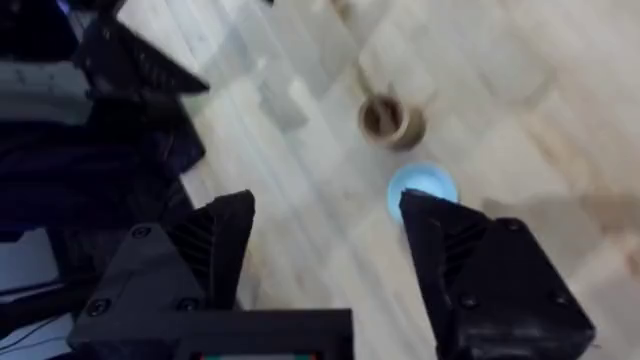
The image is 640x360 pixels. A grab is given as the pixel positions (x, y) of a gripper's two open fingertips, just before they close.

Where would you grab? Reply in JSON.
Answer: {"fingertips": [[377, 153], [406, 92]]}

